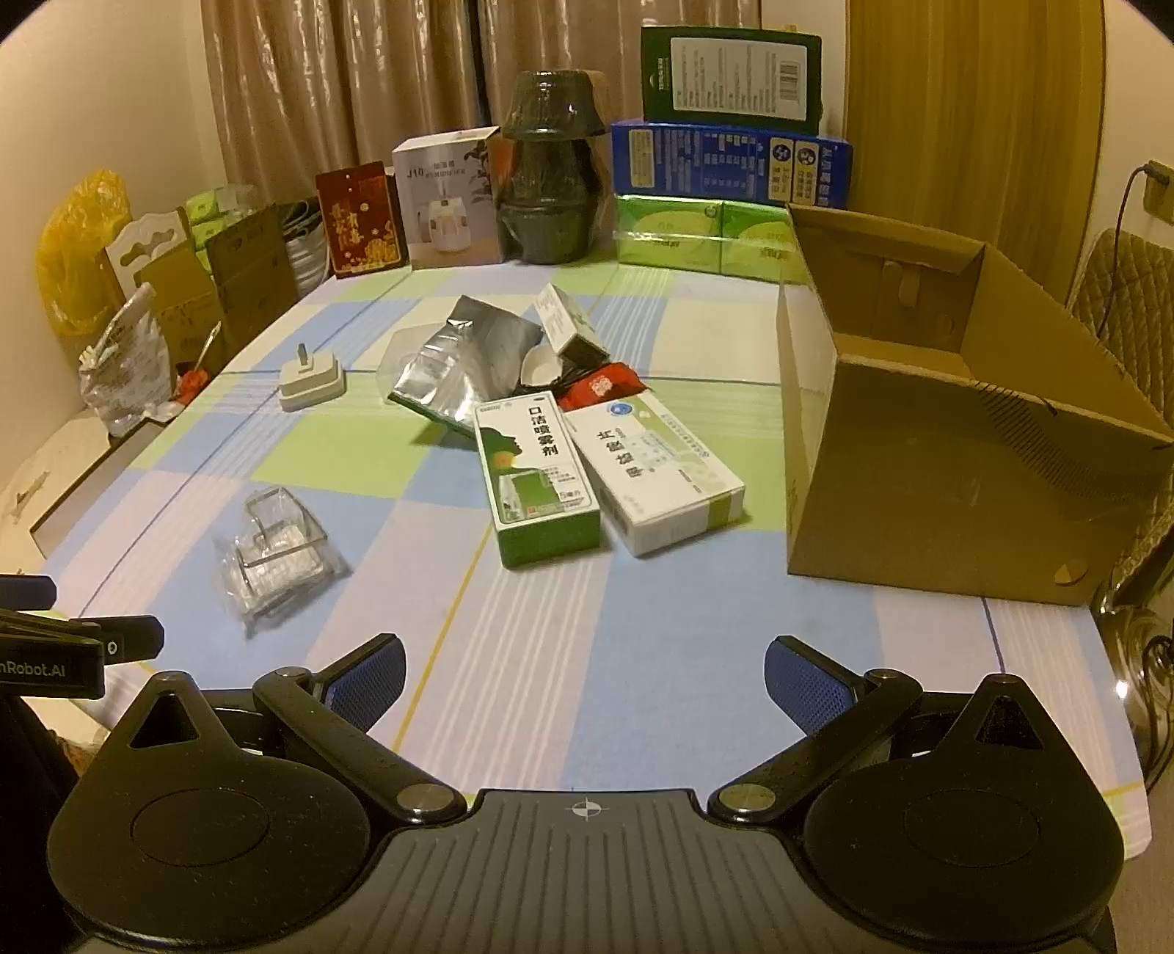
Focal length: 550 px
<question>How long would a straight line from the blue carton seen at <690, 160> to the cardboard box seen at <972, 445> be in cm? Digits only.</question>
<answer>48</answer>
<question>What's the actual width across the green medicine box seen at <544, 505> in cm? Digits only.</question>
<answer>5</answer>
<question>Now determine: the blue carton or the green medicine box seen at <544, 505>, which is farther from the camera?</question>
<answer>blue carton</answer>
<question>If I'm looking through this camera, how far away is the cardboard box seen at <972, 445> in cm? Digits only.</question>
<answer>19</answer>
